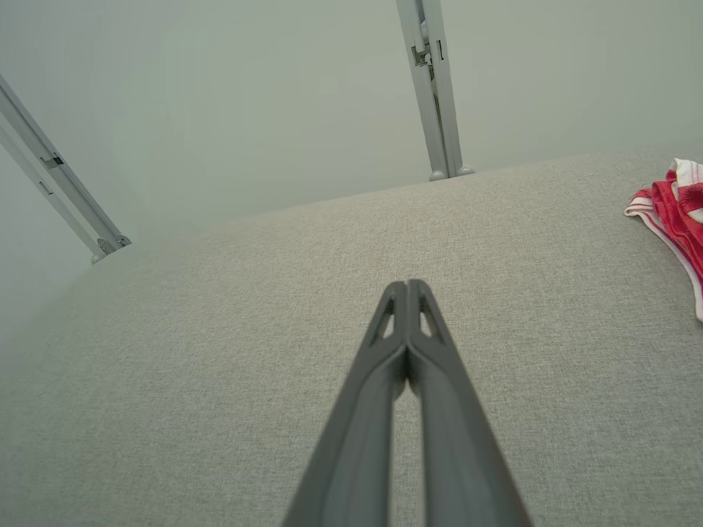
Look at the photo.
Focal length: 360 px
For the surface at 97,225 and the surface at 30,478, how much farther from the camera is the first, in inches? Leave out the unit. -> 32.9
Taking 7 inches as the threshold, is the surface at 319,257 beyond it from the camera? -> yes
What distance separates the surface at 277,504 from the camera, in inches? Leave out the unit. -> 8.9
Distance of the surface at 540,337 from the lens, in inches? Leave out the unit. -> 9.4
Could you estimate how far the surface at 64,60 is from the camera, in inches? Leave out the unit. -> 34.7
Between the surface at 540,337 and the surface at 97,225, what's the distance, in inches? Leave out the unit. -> 50.5
